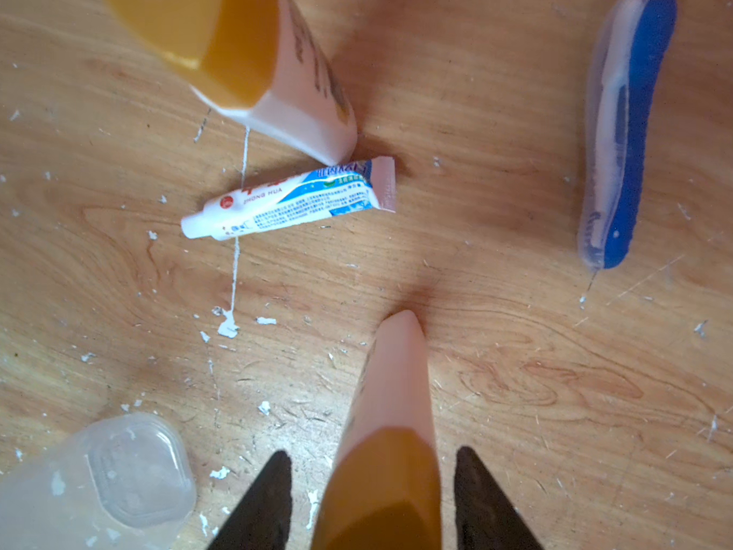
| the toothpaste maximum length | 10.0 cm |
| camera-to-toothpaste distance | 15.4 cm |
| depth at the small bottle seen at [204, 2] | 5.6 cm |
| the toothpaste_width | 1.9 cm |
